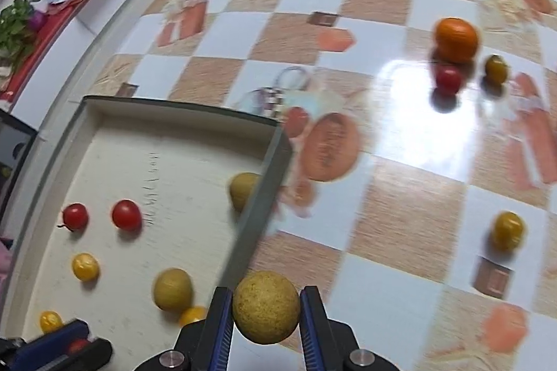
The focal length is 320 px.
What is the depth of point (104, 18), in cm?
127.9
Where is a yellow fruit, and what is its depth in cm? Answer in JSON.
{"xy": [86, 269], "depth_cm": 22.1}
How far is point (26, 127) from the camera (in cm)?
115.7
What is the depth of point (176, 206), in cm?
23.0
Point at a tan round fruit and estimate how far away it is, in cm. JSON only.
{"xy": [265, 306], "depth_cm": 11.1}
